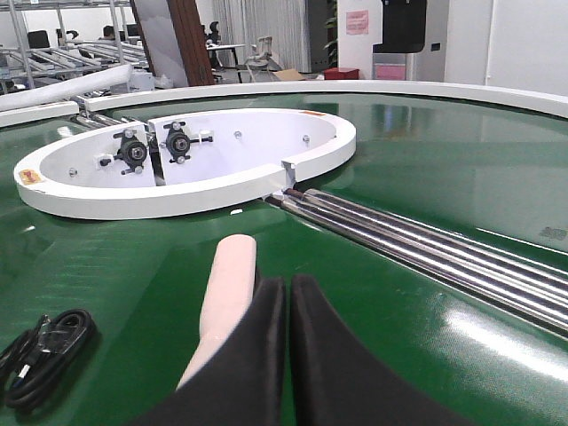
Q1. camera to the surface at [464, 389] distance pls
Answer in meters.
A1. about 0.31 m

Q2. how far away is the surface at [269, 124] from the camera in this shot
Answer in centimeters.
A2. about 111 cm

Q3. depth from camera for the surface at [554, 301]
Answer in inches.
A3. about 15 in

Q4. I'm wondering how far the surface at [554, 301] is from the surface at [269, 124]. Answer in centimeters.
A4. about 82 cm

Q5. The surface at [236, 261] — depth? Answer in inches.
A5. about 15 in

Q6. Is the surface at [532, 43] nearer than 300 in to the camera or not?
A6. yep

